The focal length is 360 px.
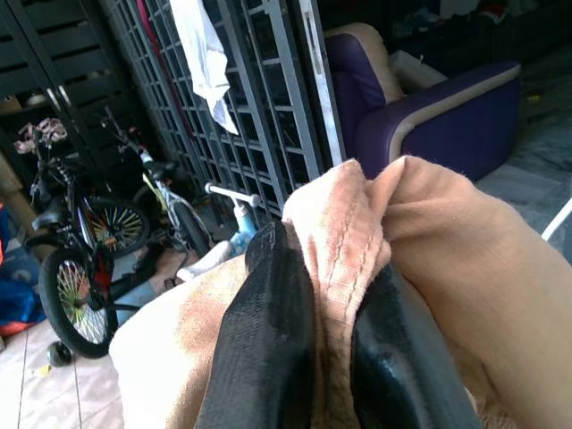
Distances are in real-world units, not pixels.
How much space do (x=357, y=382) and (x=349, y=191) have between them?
0.118ft

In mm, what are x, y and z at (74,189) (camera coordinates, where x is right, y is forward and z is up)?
(-916, 1557, 95)

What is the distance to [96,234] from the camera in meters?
1.62

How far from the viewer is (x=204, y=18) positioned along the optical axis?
0.94 meters

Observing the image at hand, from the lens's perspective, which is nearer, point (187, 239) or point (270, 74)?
point (270, 74)

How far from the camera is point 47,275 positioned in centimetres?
119.3

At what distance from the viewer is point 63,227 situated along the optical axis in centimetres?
138.0

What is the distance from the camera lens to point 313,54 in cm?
101.3

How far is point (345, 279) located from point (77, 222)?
1.64 metres

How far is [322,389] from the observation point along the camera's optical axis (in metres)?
0.06

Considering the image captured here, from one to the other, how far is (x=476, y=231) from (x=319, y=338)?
0.05 m

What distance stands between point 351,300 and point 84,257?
5.142 ft

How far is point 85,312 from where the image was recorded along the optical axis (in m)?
1.29

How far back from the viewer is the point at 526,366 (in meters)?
0.08

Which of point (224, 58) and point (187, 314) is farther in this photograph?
point (224, 58)

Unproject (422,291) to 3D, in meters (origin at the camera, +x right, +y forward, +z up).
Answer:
(0.032, 0.088, -0.020)

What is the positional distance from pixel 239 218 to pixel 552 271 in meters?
1.28

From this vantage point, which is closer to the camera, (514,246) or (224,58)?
(514,246)

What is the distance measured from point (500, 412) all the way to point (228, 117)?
1288 millimetres

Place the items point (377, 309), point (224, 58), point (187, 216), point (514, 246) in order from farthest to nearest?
point (187, 216) > point (224, 58) > point (514, 246) > point (377, 309)

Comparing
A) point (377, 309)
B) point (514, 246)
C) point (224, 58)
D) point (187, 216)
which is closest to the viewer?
point (377, 309)

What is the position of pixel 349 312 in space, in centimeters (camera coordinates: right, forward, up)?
(1.1, 6.3, -1.7)

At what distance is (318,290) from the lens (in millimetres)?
66
